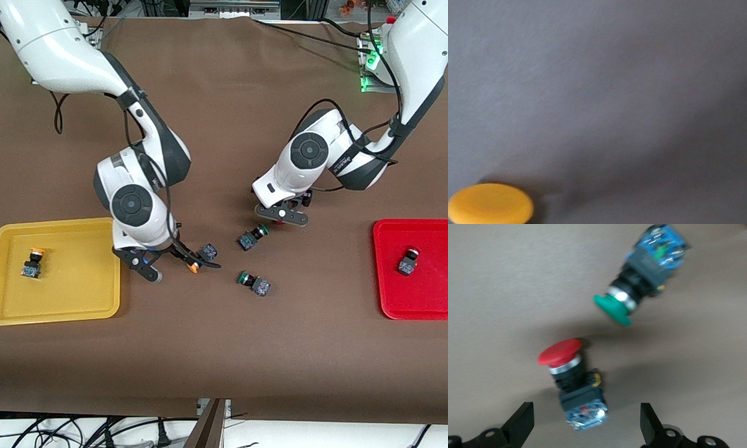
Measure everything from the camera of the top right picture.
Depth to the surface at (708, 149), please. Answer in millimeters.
200 mm
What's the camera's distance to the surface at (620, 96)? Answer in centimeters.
19.9 cm
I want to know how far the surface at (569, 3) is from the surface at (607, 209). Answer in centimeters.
10.7 cm
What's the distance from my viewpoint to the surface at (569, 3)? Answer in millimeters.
193 mm
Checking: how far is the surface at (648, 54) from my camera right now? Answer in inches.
7.6 in
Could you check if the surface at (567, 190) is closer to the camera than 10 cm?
nope
